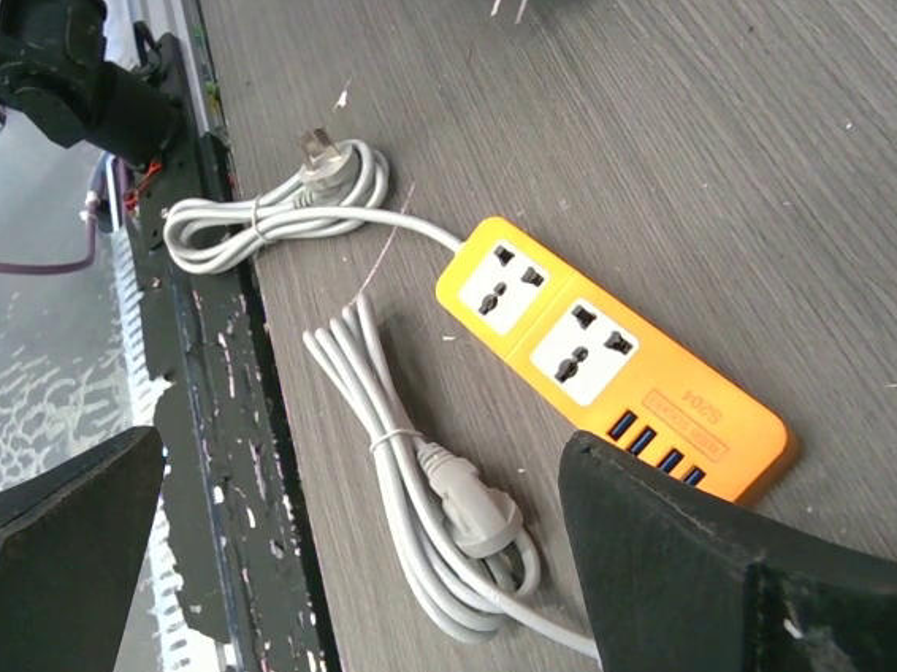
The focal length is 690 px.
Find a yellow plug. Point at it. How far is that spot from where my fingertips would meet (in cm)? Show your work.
Where the fingertips would meet: pixel (355, 445), depth ≈ 14.9 cm
Yellow plug: pixel (636, 392), depth ≈ 25.9 cm
Ahead = object depth − fingertip depth = 25.9 − 14.9 = 11.0 cm
Right of the fingertips ≈ 10.4 cm
Down from the fingertips ≈ -0.7 cm
Total distance = √(ahead² + right² + down²) = √(11.0² + 10.4² + (-0.7)²) = 15.2 cm
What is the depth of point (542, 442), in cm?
30.9
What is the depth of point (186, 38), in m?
0.563
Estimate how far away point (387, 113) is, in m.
0.415
